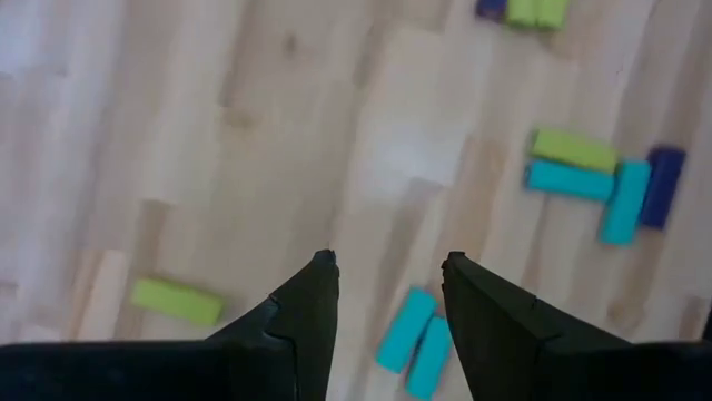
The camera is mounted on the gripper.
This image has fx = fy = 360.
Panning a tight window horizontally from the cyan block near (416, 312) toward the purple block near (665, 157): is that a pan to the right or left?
right
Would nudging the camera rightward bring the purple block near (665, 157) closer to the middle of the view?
yes
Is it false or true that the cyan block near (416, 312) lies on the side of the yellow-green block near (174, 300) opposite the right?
false
